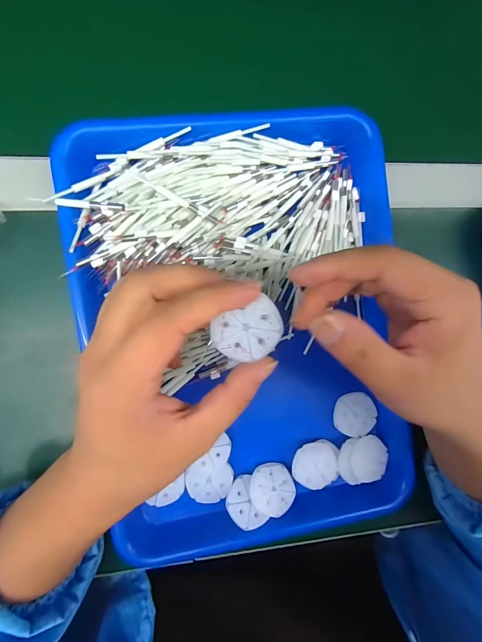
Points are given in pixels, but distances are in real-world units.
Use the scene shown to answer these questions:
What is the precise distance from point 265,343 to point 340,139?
0.650 feet

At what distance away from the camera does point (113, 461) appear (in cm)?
16.4

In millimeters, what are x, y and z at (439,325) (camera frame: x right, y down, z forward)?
(102, 2, 166)

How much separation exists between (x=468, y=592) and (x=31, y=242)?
43.7 cm

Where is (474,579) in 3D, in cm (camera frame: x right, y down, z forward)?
(18.5, 20.4, 25.5)

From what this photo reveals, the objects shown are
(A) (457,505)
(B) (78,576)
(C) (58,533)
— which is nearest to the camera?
(C) (58,533)

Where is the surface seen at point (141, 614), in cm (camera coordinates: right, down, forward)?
(-7.5, 22.3, 24.5)

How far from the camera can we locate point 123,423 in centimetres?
15.8

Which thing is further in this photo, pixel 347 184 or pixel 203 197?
pixel 347 184

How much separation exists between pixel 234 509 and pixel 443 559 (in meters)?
0.19

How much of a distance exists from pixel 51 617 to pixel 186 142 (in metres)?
0.33

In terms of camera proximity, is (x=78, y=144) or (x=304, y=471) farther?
(x=304, y=471)

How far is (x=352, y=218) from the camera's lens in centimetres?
26.9

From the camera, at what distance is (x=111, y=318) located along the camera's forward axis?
16.3cm

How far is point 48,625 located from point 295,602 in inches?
7.46

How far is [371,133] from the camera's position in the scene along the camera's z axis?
25.2cm

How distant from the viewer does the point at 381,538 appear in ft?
1.08

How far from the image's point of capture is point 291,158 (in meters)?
0.26

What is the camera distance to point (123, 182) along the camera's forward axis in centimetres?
23.0

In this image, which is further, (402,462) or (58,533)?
(402,462)

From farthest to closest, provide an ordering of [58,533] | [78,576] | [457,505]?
[457,505] > [78,576] > [58,533]

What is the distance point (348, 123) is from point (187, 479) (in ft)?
1.03

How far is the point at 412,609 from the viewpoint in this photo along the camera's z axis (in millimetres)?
252
